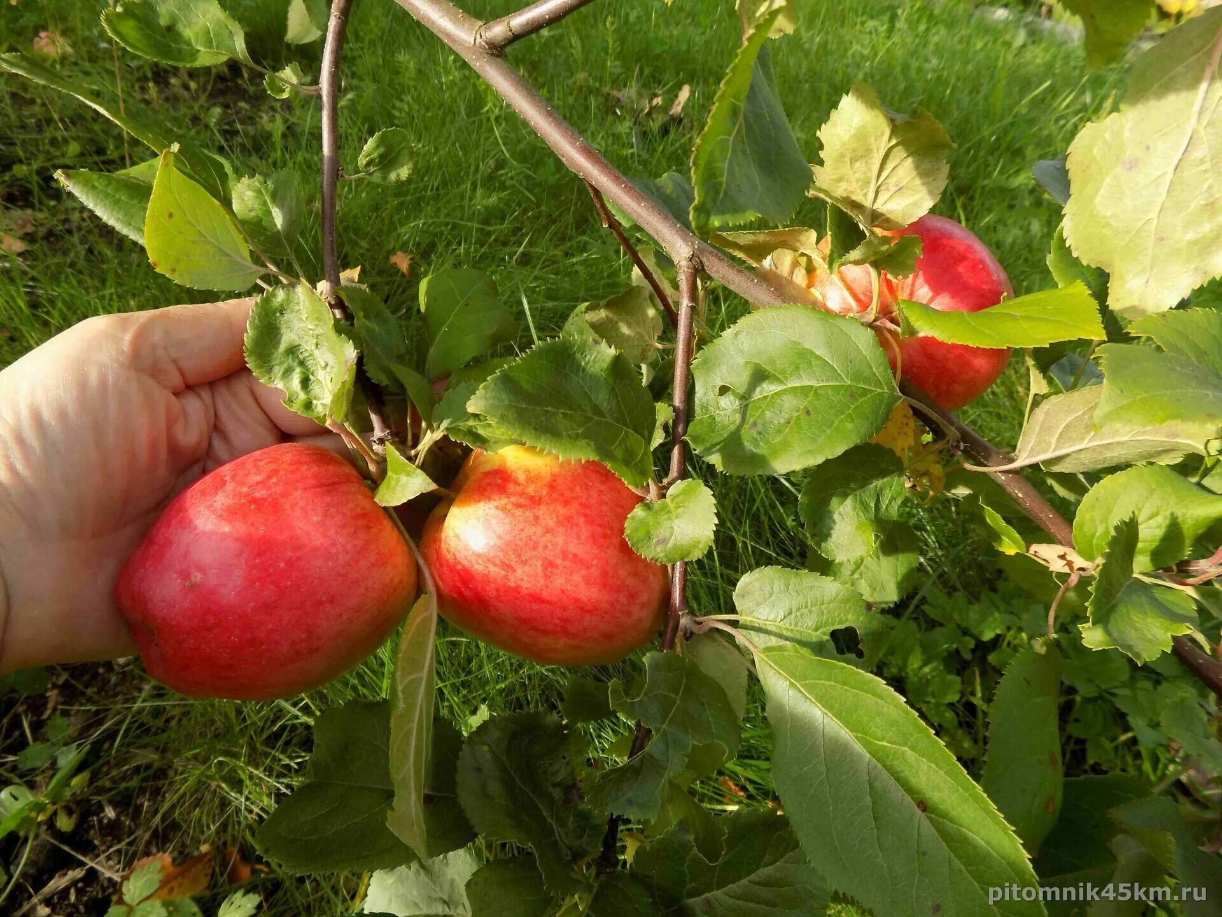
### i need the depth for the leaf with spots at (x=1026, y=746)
The depth is 29.2 centimeters.

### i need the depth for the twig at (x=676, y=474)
The depth is 28.2 centimeters.

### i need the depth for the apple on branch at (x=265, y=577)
The depth is 30.7 centimeters.

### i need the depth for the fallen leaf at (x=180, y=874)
The depth is 46.5 centimeters.

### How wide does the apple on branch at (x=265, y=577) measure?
Roughly 7.3 centimeters.

